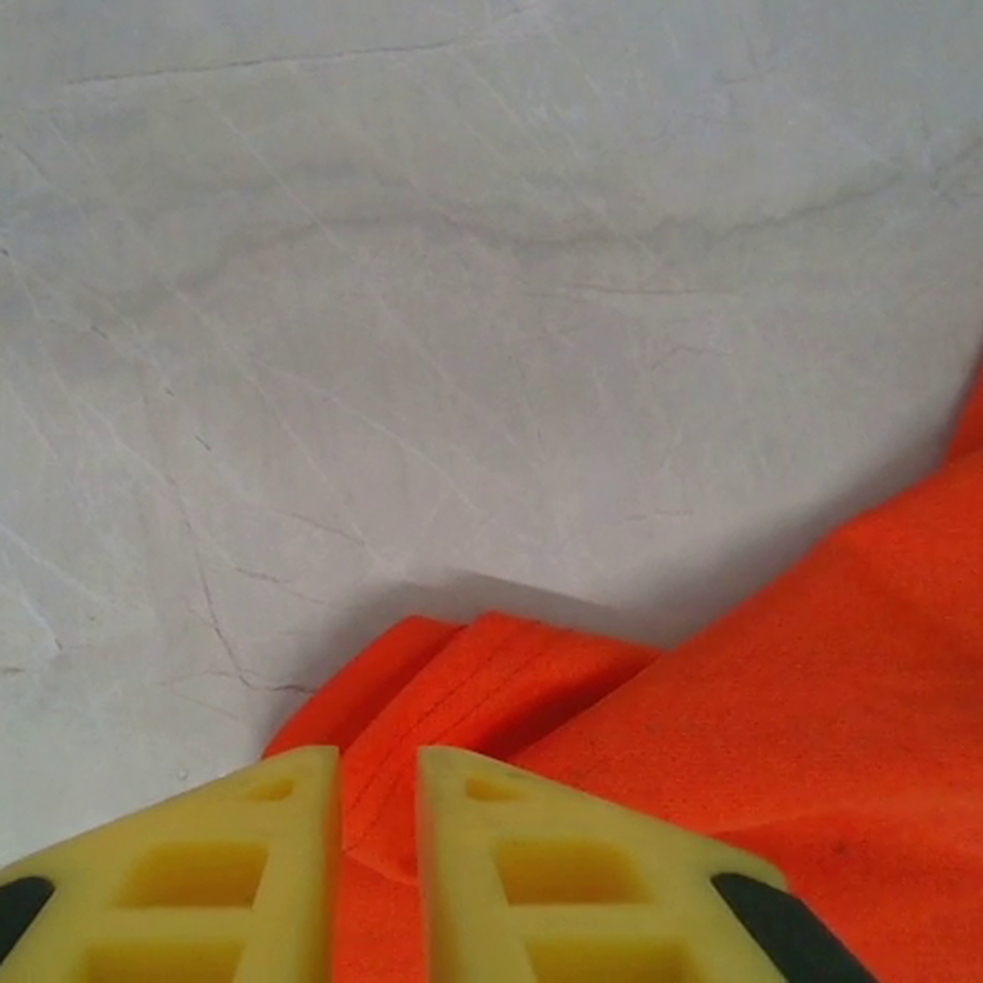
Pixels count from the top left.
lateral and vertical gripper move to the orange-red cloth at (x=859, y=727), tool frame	right: 10.2 centimetres / down: 5.2 centimetres
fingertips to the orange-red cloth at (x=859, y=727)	13.2 centimetres
